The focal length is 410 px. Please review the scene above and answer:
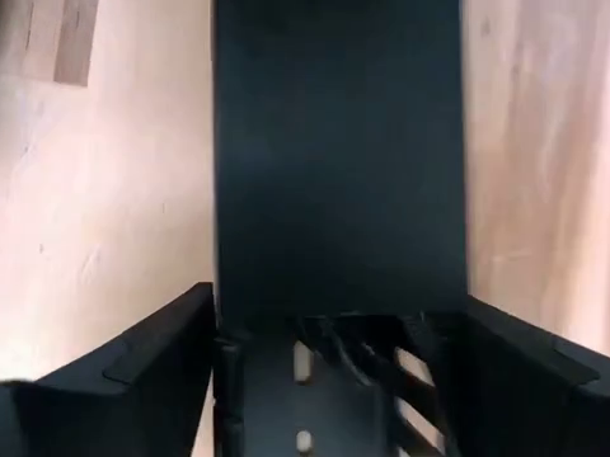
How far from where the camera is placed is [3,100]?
114 millimetres

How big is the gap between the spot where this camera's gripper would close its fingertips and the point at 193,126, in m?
0.065

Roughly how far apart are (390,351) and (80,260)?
0.090 metres

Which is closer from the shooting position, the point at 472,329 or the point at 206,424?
the point at 472,329

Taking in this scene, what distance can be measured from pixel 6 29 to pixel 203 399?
11.7 cm

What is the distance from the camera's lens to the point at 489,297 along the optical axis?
137 mm

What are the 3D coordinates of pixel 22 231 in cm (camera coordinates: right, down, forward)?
(-8.1, 0.1, 11.4)

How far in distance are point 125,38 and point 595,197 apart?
162 millimetres

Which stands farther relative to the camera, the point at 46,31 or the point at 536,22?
the point at 536,22

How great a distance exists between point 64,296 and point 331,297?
0.266 ft

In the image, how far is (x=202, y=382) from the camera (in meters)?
0.088

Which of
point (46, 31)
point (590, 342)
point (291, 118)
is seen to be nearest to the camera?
point (291, 118)

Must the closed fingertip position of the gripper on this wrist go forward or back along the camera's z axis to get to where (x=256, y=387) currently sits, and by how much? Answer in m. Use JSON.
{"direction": "back", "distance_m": 0.019}

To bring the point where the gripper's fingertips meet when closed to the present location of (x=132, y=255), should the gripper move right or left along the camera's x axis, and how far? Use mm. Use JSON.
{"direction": "left", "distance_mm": 56}

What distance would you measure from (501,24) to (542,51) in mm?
17

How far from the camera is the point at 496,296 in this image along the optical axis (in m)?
0.138

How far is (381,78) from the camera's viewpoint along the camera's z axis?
8.3 cm

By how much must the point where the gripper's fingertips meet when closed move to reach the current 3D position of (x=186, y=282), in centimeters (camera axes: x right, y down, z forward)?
(-4.1, -0.4, 1.1)

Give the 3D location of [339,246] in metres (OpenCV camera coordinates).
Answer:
(0.007, 0.004, 0.084)

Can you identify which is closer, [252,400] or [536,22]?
[252,400]

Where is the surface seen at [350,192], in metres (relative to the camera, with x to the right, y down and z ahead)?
(0.009, -0.007, 0.084)

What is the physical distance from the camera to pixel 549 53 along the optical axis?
0.471ft

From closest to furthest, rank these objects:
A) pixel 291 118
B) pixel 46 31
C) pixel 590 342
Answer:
pixel 291 118 → pixel 46 31 → pixel 590 342

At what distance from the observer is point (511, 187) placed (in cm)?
14.0

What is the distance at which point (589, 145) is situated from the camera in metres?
0.145

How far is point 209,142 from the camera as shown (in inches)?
4.85

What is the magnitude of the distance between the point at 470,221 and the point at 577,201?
40mm
